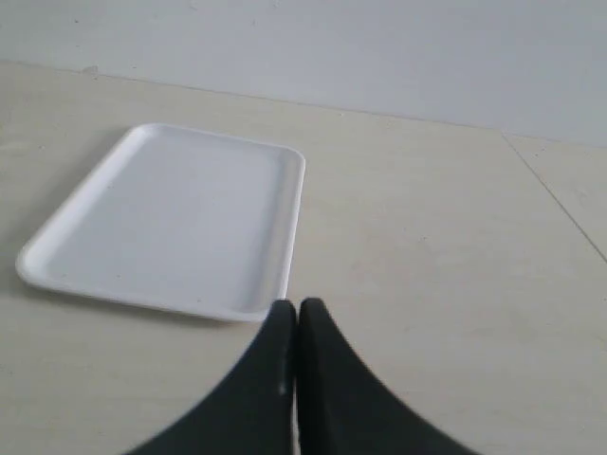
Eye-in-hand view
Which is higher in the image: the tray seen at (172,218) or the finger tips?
The tray seen at (172,218).
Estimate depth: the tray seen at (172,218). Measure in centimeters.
Approximately 41.5 centimetres.
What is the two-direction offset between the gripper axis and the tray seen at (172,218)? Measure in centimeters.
Left 11.1 centimetres; down 8.3 centimetres.
